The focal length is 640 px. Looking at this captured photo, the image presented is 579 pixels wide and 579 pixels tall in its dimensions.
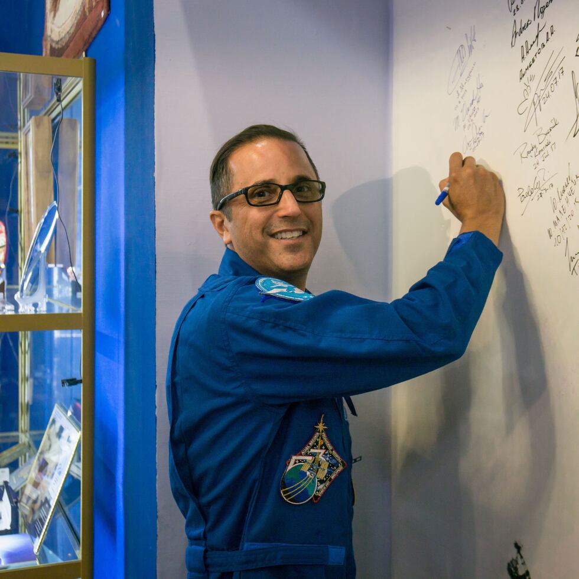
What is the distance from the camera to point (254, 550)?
112 cm

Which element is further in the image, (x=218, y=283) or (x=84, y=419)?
(x=84, y=419)

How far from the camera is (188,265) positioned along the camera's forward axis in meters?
1.52

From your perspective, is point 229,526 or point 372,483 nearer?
point 229,526

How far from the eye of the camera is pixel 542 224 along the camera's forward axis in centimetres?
116

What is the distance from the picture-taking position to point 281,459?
1.15m

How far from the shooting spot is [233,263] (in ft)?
4.25

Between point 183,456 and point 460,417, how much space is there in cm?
62

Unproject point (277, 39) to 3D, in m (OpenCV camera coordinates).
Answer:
(-0.03, -0.63, 1.62)

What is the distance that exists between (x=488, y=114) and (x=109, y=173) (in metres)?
0.97

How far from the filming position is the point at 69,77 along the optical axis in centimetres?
153

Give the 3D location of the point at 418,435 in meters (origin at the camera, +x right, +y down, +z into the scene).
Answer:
(0.32, 0.36, 1.59)

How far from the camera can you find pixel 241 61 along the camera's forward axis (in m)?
1.58

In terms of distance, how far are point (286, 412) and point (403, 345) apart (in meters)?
0.27

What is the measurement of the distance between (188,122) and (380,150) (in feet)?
1.73

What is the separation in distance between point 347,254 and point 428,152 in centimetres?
35

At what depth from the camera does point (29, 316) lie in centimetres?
149

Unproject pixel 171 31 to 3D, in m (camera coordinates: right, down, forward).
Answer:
(-0.27, -0.60, 1.49)

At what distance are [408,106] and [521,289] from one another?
2.06ft

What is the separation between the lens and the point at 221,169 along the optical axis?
1.35 m

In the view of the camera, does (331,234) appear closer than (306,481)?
No
